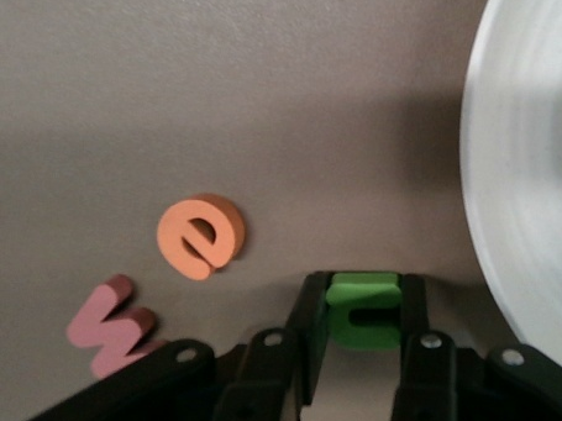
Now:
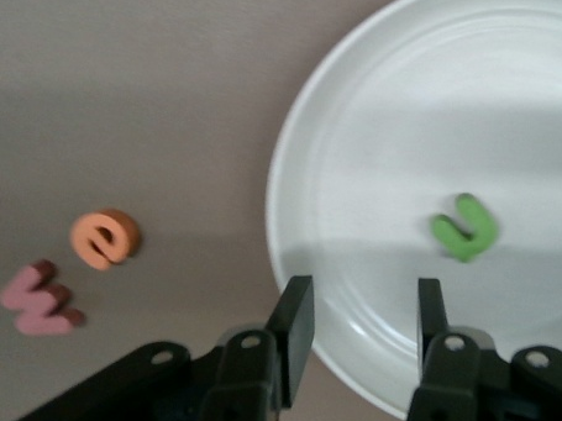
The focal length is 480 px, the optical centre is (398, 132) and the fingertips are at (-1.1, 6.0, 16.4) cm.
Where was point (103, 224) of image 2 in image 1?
[200, 213]
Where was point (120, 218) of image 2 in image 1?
[222, 205]
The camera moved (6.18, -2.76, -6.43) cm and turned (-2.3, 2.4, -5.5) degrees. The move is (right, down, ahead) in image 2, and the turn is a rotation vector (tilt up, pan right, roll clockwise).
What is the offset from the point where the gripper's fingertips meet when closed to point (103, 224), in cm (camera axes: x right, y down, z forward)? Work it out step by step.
In image 1: (200, 213)
Lens distortion: small
With the camera's turn undone = (200, 213) rotated by (2.3, -2.4, 5.5) degrees = (171, 174)
Disparity in x = 171 - 103 = 68 px
Pixels from centre = 171 - 398 = -227 px
Depth = (focal length * move right - pixels from centre * move ahead) / disparity = (480 * 6.18 - (-227) * (-6.43)) / 68 = (2966.4 - 1459.61) / 68 = 1506.79 / 68 = 22.2 cm
Right of the camera ~ -13.8 cm
Down from the camera ~ 4.3 cm
From the fingertips = (right, down, depth) - fingertips = (-13.8, 4.3, 22.2) - (-1.1, 6.0, 16.4) = (-12.7, -1.7, 5.8) cm
Would the fingertips close on that exact spot? no
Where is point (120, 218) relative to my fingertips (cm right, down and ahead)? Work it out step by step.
In image 1: (222, 205)
Lens distortion: small
With the camera's turn undone = (222, 205) rotated by (2.3, -2.4, 5.5) degrees = (194, 168)
Disparity in x = 194 - 120 = 74 px
Pixels from centre = 194 - 398 = -204 px
Depth = (focal length * move right - pixels from centre * move ahead) / disparity = (480 * 6.18 - (-204) * (-6.43)) / 74 = (2966.4 - 1311.72) / 74 = 1654.68 / 74 = 22.4 cm
Right of the camera = (x - centre x) * depth / focal length = (120 - 398) * 22.4 / 480 = -13.0 cm
Down from the camera = (y - centre y) * depth / focal length = (218 - 132) * 22.4 / 480 = 4.0 cm
From the fingertips = (right, down, depth) - fingertips = (-13.0, 4.0, 22.4) - (-1.1, 6.0, 16.4) = (-11.9, -2.0, 6.0) cm
Would the fingertips close on that exact spot? no
